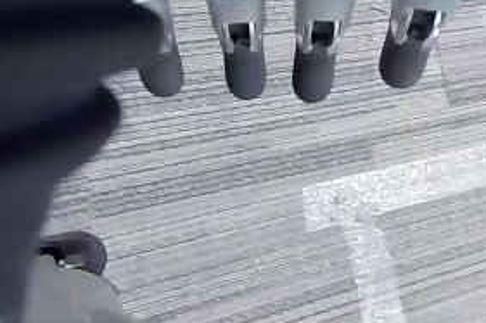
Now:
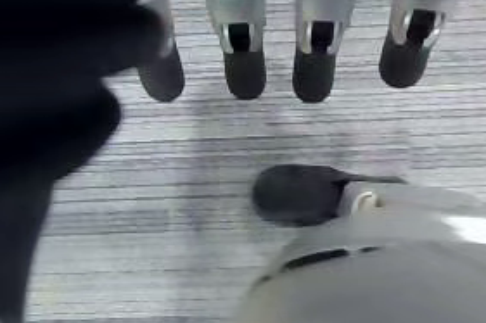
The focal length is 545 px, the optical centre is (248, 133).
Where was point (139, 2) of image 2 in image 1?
on the gripper
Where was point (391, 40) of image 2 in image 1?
on the gripper
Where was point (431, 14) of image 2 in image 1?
on the gripper
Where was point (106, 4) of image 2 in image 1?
on the gripper
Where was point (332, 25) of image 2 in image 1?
on the gripper
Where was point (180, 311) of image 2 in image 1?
out of view
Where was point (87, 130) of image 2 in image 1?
on the gripper
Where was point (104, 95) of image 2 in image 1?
on the gripper
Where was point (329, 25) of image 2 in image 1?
on the gripper
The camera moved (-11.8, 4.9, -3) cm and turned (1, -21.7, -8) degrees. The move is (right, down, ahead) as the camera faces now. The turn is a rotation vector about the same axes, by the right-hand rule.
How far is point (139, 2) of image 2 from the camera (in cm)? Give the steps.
In image 1: it moves with the camera, so can't triangulate
Depth ≈ 7.3 cm
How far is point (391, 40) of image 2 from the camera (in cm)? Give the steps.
In image 1: it moves with the camera, so can't triangulate
Depth ≈ 16.6 cm
